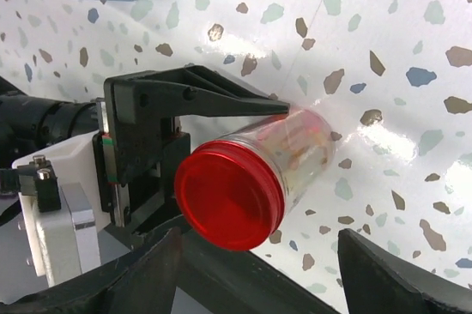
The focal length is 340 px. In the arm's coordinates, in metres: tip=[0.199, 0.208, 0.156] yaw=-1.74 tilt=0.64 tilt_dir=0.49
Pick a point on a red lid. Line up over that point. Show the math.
Red lid: pixel (229, 192)
Where the gripper would land: (292, 199)
Error right in the image ≈ -0.028 m
Error up in the image ≈ 0.007 m
Image right, in the arm's axes = (cos(yaw), sin(yaw)) = (cos(-1.74), sin(-1.74)) = (-0.168, -0.986)
Image up, in the arm's axes = (-sin(yaw), cos(yaw)) = (0.986, -0.168)
Move = error right × image right + error up × image up = -0.028 × (-0.168, -0.986) + 0.007 × (0.986, -0.168) = (0.012, 0.026) m
New position = tip + move = (0.199, 0.208) + (0.012, 0.026) = (0.211, 0.234) m
Length of the move = √(0.012² + 0.026²) = 0.029 m
Lined up before moving (within 0.02 m)? 0.029 ≥ 0.02, so no
